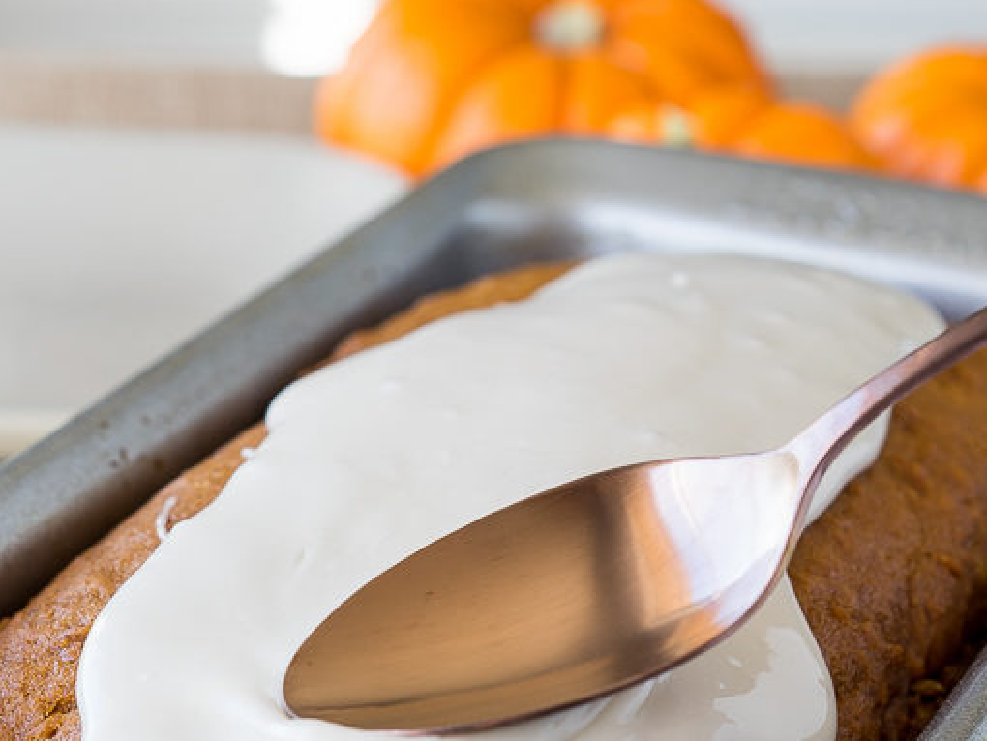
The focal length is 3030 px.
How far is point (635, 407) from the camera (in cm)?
39.9
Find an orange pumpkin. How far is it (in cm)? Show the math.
Location: (525, 57)
Opposite edges: (320, 91), (734, 22)
Size in the image = sqrt((734 - 320)**2 + (91 - 22)**2) = 420 px
Physical size ~ 8.5 cm
Depth = focal length * physical size / size in the image = 3030 * 8.5 / 420 = 61.3 cm
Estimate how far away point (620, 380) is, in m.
0.405
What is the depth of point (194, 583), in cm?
36.8
